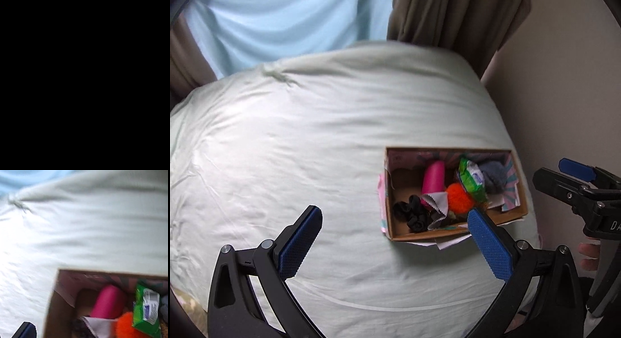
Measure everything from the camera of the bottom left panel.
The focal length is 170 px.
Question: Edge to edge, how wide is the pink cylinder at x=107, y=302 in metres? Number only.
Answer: 0.059

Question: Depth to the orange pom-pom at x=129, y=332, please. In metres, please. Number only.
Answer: 0.293

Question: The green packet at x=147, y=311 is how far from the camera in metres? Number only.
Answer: 0.274

